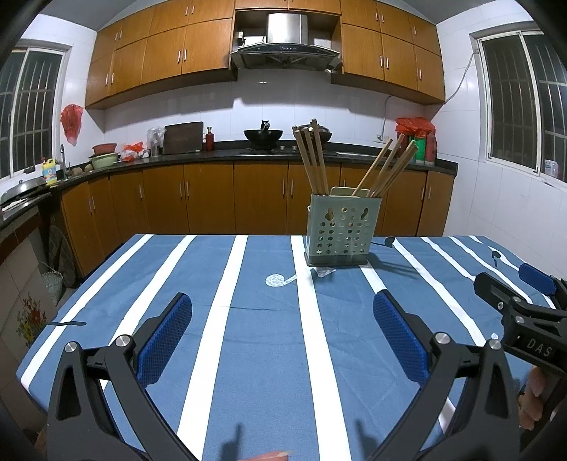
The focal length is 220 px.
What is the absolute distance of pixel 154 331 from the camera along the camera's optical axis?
2.92 inches

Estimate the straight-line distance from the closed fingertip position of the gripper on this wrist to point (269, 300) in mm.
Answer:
213

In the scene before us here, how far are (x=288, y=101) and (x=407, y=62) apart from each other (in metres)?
1.25

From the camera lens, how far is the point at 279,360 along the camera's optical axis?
0.23 metres

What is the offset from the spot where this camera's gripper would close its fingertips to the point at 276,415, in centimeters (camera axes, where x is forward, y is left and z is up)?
(2.8, 0.6, -14.8)

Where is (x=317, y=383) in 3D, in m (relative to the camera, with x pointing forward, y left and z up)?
(0.195, -0.038, -0.168)

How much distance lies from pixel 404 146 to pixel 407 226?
0.83 metres

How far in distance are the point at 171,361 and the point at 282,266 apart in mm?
270

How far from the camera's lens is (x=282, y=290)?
1.161ft

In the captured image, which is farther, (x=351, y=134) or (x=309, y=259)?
(x=351, y=134)

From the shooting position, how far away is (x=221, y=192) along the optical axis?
1.53 m

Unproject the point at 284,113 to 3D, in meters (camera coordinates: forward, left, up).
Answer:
(1.850, -0.019, 1.096)

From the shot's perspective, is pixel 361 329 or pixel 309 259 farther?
pixel 309 259

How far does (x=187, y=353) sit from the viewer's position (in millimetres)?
221

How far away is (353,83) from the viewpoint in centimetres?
165.3

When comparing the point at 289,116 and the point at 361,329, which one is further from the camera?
the point at 289,116

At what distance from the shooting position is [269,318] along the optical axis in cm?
29.2

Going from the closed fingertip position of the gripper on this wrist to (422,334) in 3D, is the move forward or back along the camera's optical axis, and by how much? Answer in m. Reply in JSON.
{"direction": "back", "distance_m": 0.062}

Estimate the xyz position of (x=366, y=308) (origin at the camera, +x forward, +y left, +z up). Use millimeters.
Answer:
(309, -131, -123)

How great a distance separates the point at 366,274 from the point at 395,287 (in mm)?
65

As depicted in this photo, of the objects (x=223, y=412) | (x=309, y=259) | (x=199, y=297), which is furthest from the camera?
(x=309, y=259)

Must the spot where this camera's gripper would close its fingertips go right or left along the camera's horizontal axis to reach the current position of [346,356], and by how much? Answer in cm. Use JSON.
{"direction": "right", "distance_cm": 7.8}

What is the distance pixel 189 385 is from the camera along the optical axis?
17.9 centimetres

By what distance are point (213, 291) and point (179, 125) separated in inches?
80.03

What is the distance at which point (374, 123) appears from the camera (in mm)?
1900

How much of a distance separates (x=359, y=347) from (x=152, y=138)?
2284 mm

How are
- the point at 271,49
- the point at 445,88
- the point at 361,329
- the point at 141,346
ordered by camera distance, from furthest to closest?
the point at 445,88
the point at 271,49
the point at 361,329
the point at 141,346
